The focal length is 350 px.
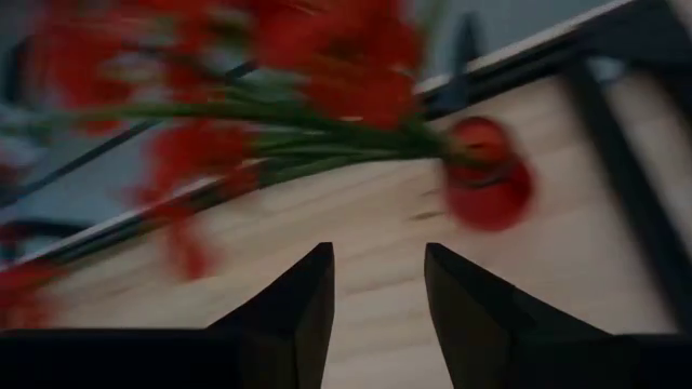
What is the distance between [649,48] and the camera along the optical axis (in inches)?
9.43

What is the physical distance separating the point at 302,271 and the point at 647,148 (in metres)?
0.27

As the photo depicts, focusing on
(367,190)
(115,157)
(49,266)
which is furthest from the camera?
(115,157)

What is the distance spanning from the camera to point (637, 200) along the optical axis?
0.767 ft

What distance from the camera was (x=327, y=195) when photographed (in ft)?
1.16

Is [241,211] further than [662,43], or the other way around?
[241,211]

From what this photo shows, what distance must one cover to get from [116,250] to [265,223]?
0.25 meters

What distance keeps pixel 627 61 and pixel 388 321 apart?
263 millimetres

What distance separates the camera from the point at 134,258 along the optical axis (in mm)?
458

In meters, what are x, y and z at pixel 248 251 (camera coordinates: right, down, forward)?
(-0.108, 0.059, 0.380)

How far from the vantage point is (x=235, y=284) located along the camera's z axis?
14.86 inches

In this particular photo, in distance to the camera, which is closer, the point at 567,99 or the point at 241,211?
the point at 567,99

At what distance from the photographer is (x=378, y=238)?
0.32 m

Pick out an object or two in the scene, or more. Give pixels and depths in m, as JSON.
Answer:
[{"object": "red vase", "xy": [487, 183], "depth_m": 0.244}]

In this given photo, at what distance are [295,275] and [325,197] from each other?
27.3 cm

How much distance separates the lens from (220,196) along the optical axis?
1.347ft

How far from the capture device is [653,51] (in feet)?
0.78

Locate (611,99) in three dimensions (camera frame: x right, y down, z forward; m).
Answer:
(0.190, -0.070, 0.253)
